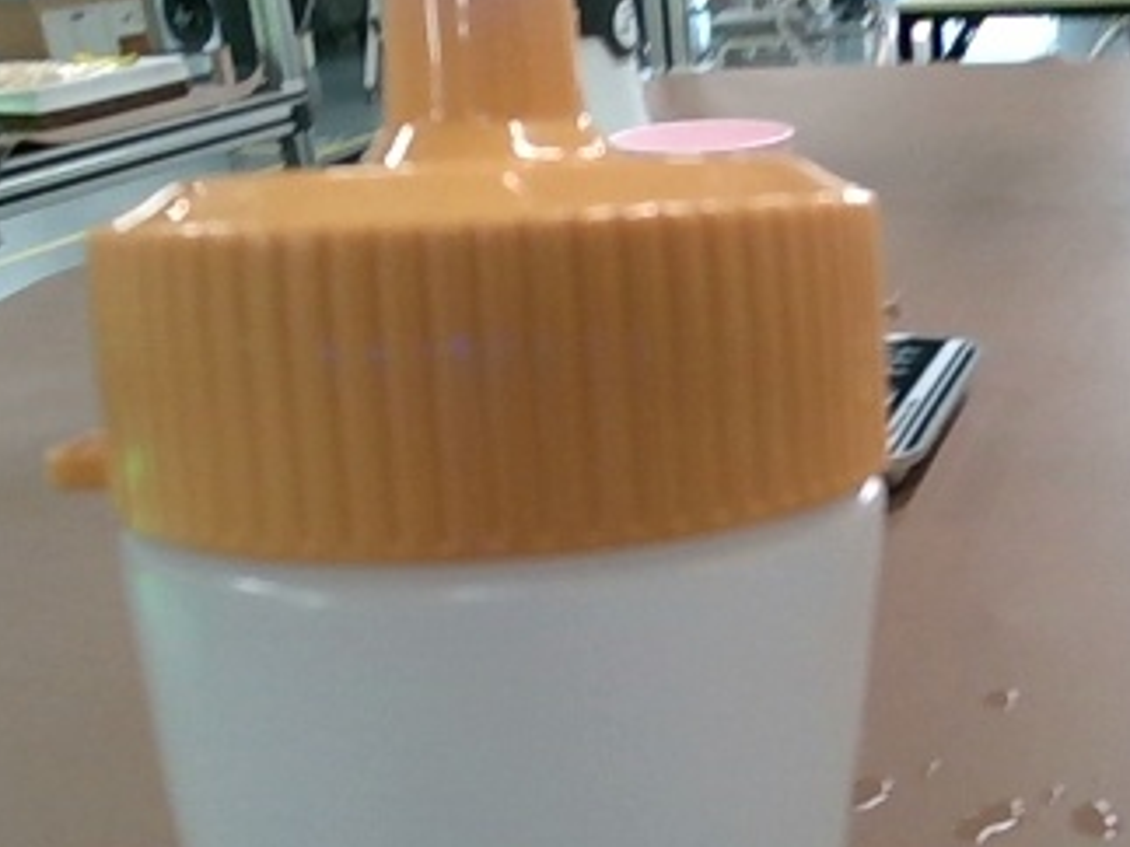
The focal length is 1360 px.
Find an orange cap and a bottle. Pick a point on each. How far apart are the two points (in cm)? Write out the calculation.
Orange cap: at (509, 341), depth ≈ 7.0 cm
Bottle: at (495, 418), depth ≈ 7.1 cm
Gap in the image plane ≈ 0.4 cm
Depth gap = 7.1 - 7.0 = 0.1 cm
Total distance = sqrt(gap in the image plane^2 + depth gap^2) = sqrt(0.4^2 + 0.1^2) = 0.4 cm
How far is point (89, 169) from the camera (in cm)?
168.0
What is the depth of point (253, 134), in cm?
196.7
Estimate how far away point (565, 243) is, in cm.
7.1
